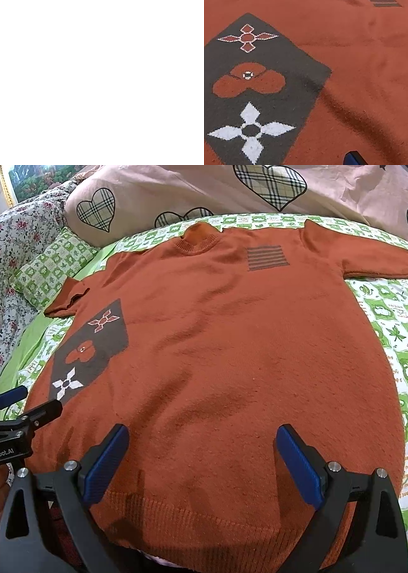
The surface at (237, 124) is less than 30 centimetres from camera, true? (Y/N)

Y

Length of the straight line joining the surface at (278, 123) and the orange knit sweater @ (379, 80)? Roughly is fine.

12 centimetres

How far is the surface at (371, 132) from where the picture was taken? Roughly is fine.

17 centimetres

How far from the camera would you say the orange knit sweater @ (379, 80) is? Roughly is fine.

21 centimetres

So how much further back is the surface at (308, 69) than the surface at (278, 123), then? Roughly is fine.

4 centimetres

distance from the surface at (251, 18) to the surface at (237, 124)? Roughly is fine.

17 centimetres

